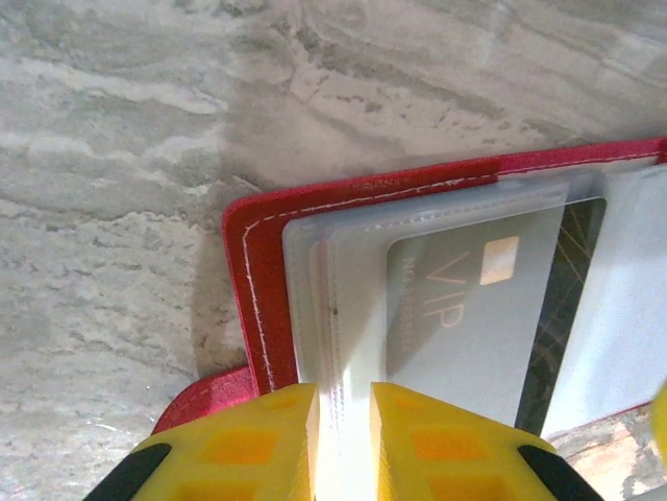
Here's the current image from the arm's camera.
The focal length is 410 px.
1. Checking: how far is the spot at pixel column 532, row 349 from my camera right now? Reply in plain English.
Measured from the camera, the spot at pixel column 532, row 349 is 110 millimetres away.
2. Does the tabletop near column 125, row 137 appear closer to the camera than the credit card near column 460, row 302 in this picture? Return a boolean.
true
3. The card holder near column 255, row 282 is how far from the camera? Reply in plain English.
The card holder near column 255, row 282 is at a depth of 81 millimetres.
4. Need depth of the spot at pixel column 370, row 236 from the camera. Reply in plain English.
The camera depth at the spot at pixel column 370, row 236 is 79 millimetres.
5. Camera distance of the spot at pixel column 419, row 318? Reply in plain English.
The distance between the lens and the spot at pixel column 419, row 318 is 92 millimetres.
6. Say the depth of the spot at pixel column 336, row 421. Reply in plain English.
The distance between the lens and the spot at pixel column 336, row 421 is 100 millimetres.
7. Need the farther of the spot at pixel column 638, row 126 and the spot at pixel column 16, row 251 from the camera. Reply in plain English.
Of the spot at pixel column 638, row 126 and the spot at pixel column 16, row 251, the more remote from the camera is the spot at pixel column 638, row 126.
